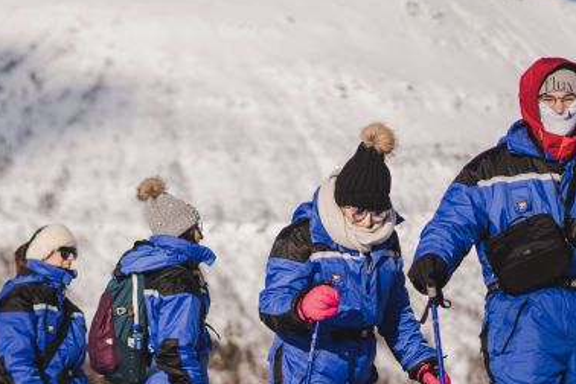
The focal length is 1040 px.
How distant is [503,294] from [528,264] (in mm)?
223

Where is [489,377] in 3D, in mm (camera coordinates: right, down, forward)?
(909, 837, 4707)

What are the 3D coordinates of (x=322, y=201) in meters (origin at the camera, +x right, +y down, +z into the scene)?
(0.17, 0.05, 5.25)

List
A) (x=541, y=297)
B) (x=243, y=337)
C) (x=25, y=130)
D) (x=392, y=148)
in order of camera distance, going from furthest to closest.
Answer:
(x=25, y=130) → (x=243, y=337) → (x=392, y=148) → (x=541, y=297)

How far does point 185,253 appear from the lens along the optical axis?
5963 mm

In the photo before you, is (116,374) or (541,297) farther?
(116,374)

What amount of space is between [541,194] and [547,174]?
10 cm

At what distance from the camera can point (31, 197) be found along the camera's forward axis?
225 feet

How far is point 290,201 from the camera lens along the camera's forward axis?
6760 centimetres

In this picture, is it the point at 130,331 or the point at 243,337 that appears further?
the point at 243,337

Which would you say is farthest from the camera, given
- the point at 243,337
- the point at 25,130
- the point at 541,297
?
the point at 25,130

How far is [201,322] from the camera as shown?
587 centimetres

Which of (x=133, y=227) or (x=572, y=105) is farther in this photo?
(x=133, y=227)

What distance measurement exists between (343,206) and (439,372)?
0.94 metres

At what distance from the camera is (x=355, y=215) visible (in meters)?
5.18

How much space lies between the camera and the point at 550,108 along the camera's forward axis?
4994 mm

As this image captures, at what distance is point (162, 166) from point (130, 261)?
65.6 meters

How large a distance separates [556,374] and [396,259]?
1181 millimetres

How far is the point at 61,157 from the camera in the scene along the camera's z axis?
7263 centimetres

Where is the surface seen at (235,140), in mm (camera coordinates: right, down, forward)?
(-3808, -3668, 74839)

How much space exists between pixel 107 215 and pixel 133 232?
10.8ft

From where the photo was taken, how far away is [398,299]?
5569 millimetres

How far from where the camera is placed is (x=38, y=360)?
6.48m
